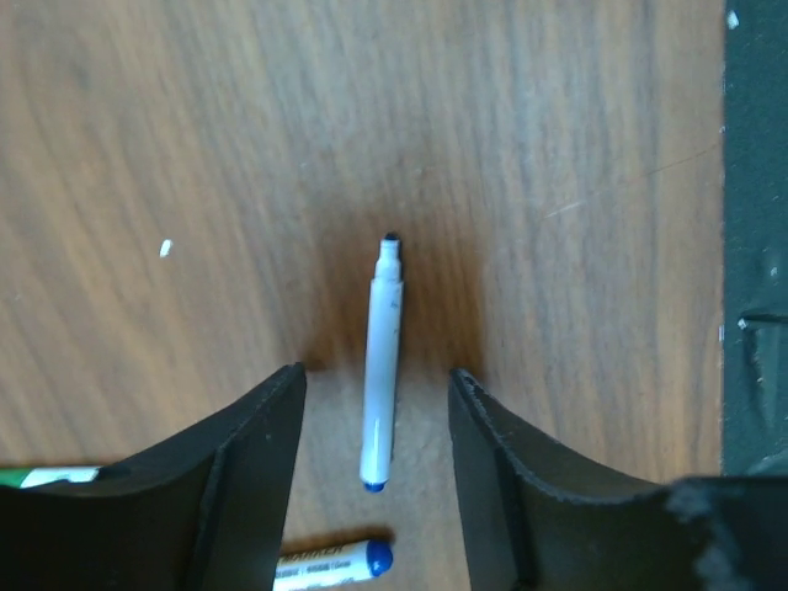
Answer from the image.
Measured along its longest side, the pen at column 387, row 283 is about 3.3 inches.
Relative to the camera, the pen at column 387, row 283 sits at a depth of 5.4 inches.
